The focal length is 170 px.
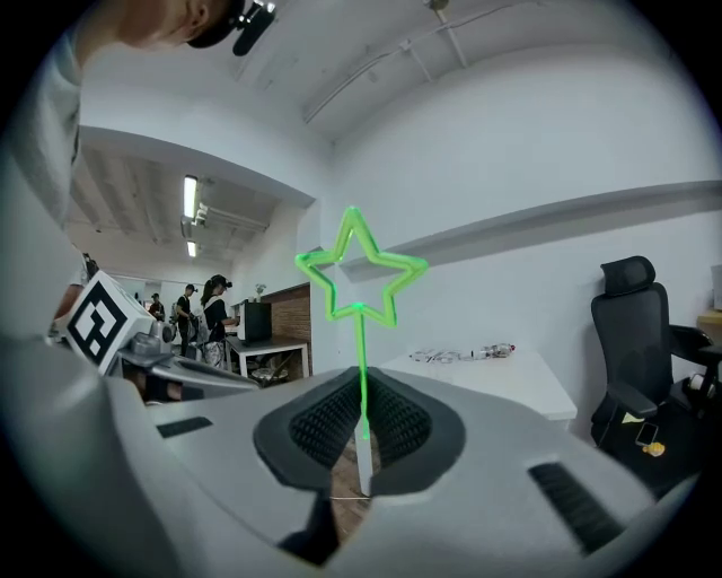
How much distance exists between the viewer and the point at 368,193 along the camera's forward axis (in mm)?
1366

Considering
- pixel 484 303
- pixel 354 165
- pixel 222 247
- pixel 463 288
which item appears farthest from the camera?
pixel 222 247

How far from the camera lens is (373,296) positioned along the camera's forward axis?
4.649 feet

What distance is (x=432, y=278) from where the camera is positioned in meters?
1.107

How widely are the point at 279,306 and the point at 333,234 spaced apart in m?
1.793

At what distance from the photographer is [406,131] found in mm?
1164

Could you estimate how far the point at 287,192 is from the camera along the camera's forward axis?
4.702 feet

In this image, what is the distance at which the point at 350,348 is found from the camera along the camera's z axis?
1.400 metres

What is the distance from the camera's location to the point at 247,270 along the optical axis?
392.6 centimetres

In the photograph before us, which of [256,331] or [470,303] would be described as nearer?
[470,303]

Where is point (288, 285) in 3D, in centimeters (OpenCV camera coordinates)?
(-100.1, -0.8, 220.0)

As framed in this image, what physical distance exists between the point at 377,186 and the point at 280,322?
2401 millimetres

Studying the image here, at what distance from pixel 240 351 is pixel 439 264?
1.906m

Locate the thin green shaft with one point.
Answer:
[363,362]

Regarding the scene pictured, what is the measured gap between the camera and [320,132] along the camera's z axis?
67.39 inches

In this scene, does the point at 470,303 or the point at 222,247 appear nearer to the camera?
the point at 470,303

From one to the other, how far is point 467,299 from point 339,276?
1.023 meters

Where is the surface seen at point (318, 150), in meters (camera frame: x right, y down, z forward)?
(-0.509, -1.586, 1.662)
